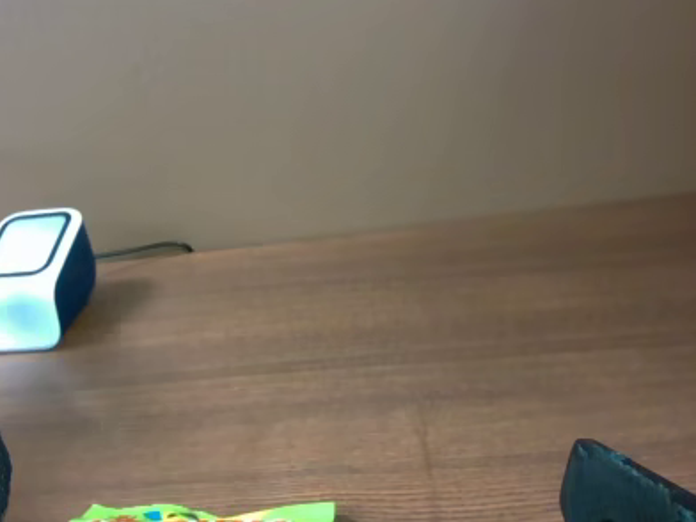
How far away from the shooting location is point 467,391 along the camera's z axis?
39.4 centimetres

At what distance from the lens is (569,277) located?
0.522 meters

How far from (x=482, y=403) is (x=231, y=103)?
0.364 metres

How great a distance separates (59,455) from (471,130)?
0.468 meters

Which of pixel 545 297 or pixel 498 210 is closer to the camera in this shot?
pixel 545 297

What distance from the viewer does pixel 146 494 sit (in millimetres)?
328

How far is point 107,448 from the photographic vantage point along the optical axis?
0.364 m

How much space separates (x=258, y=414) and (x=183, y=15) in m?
0.368

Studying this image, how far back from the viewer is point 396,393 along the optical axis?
1.307 ft

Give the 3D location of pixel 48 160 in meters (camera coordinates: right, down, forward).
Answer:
(-0.311, -0.105, 0.567)

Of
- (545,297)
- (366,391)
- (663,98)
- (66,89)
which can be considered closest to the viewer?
(366,391)

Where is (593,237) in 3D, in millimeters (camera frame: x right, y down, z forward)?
(237, -24, 586)

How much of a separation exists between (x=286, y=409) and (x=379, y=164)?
11.82 inches

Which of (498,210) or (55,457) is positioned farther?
(498,210)

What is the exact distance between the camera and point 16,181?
0.575m

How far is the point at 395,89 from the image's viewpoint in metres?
0.567

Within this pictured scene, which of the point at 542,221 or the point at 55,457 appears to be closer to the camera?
the point at 55,457

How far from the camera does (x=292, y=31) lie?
0.532 m

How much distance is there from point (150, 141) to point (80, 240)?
12.7 centimetres

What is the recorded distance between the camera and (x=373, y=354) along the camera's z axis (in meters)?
0.440

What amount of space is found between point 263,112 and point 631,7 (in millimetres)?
354

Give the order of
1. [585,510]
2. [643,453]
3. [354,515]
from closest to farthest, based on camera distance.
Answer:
[585,510] < [354,515] < [643,453]

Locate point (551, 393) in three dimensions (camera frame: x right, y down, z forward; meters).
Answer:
(0.130, 0.085, 0.388)
